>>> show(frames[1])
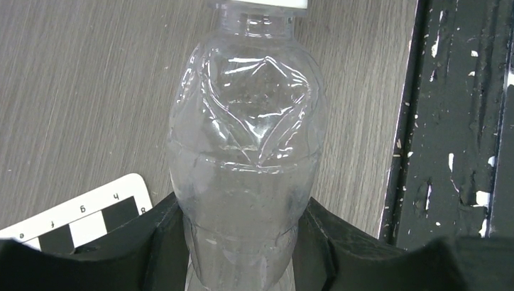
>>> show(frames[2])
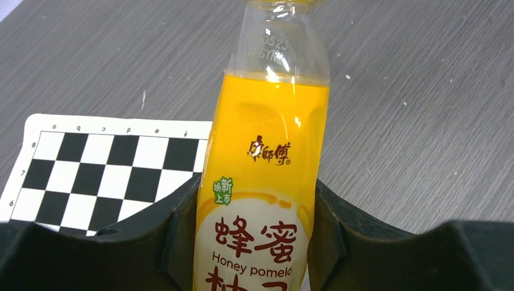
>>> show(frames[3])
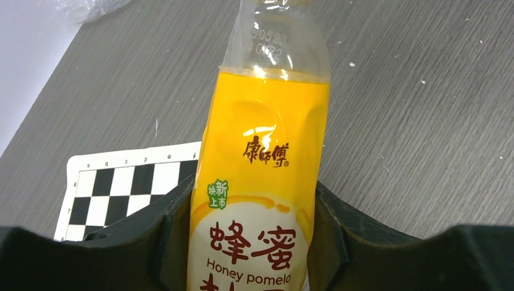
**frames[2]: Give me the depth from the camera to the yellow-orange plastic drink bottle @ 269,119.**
87 millimeters.

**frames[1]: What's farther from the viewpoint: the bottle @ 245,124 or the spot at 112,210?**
The spot at 112,210.

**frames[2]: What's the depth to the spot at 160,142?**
315 millimeters.

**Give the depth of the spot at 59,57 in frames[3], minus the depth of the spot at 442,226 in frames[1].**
323 millimeters.

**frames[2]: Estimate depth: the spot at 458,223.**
37 millimeters.

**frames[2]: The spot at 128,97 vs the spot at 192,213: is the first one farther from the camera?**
Yes.

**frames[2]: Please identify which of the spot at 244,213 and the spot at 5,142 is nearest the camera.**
The spot at 244,213.

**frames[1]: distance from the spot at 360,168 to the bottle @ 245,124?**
188 millimeters.

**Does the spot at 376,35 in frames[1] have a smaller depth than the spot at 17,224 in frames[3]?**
Yes.

